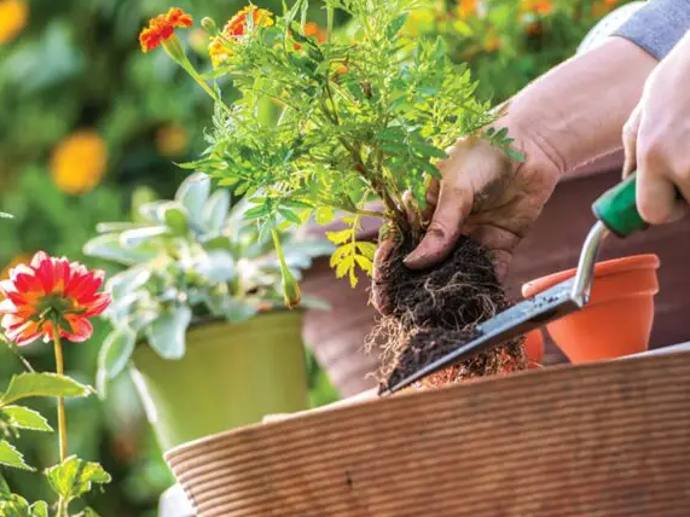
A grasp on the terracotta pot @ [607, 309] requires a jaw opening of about 0.08 m.
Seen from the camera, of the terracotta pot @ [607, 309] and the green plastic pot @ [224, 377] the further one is the green plastic pot.
